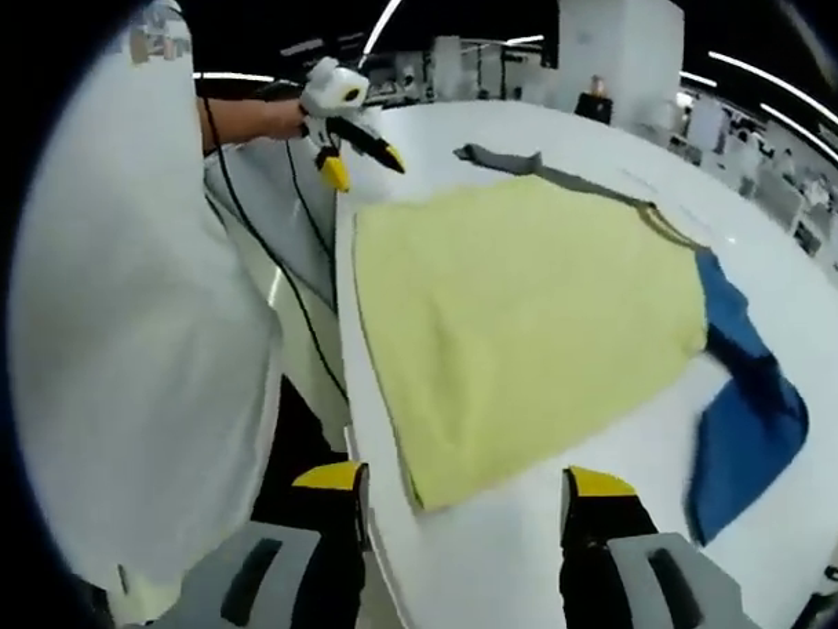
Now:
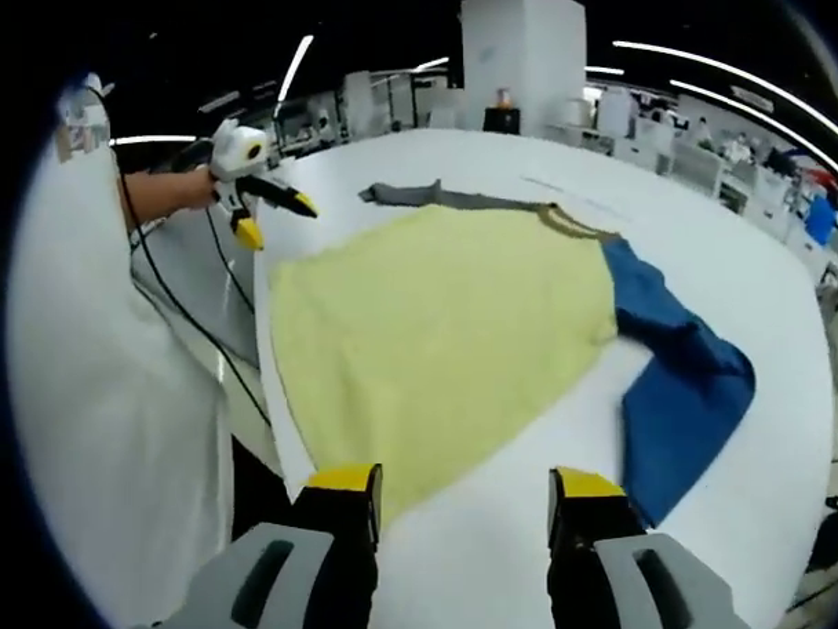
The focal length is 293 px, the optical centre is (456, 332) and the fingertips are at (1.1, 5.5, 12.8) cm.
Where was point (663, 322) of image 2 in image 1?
[745, 348]
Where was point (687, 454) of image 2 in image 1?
[743, 482]
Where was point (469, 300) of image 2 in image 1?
[571, 279]
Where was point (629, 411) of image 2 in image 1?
[706, 428]
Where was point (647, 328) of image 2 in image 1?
[731, 351]
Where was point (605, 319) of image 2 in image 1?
[697, 330]
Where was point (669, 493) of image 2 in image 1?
[722, 514]
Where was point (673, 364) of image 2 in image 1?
[747, 393]
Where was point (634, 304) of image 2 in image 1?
[722, 323]
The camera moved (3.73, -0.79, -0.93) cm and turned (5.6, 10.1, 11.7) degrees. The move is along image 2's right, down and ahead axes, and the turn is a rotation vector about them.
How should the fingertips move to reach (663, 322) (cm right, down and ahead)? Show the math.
In image 1: (745, 348)
Lens distortion: too large to triangulate
Depth by eye ≈ 20.8 cm
Right of the camera ≈ 18.0 cm
Down from the camera ≈ -0.9 cm
From the fingertips = (right, down, depth) - fingertips = (18.0, -0.9, 20.8) - (1.1, 5.5, 12.8) = (16.9, -6.4, 8.0) cm
Between the fingers? no
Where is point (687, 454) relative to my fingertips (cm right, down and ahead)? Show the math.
In image 1: (743, 482)
Lens distortion: too large to triangulate
Depth by eye ≈ 14.3 cm
Right of the camera ≈ 16.1 cm
Down from the camera ≈ 8.5 cm
From the fingertips = (right, down, depth) - fingertips = (16.1, 8.5, 14.3) - (1.1, 5.5, 12.8) = (15.0, 3.0, 1.5) cm
Between the fingers? no
